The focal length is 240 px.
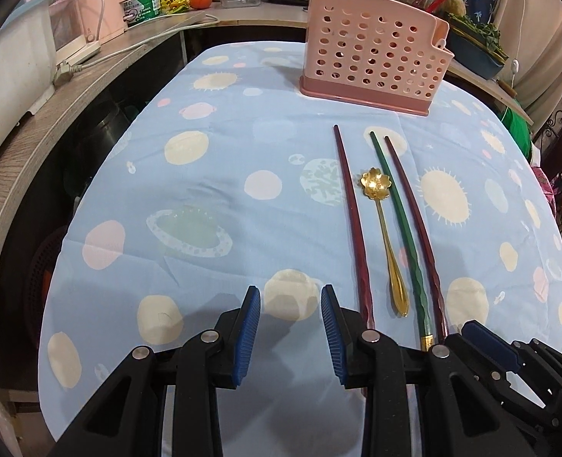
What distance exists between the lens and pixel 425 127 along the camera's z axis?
0.794 feet

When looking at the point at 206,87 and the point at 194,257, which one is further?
the point at 206,87

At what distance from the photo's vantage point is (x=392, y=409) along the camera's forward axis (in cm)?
4.2

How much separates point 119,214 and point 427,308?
254 mm

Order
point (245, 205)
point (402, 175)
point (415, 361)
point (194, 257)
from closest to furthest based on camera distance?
point (415, 361) → point (194, 257) → point (245, 205) → point (402, 175)

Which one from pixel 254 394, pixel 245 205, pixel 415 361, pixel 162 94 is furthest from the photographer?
pixel 162 94

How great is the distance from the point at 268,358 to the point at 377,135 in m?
0.230

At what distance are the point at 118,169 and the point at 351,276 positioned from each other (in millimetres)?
233

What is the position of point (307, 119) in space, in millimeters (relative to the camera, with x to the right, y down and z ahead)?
(27, -114, 230)

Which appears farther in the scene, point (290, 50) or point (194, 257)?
point (290, 50)

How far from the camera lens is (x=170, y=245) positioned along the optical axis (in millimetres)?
157

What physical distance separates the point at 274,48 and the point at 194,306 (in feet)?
1.452

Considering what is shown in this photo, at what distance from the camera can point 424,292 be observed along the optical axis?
0.478 feet

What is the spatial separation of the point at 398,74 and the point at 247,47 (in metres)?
0.297

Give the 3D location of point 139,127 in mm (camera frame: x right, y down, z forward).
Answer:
(-167, -118, 224)

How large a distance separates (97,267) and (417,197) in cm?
27.8

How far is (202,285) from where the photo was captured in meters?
0.145

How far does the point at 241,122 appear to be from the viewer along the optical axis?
22.4 cm

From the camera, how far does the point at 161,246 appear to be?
0.514 ft

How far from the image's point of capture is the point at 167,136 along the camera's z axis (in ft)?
0.699

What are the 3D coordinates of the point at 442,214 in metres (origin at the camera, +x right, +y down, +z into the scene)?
(0.147, -0.013, 0.179)

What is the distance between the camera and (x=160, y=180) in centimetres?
18.5

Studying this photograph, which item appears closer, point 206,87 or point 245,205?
point 245,205
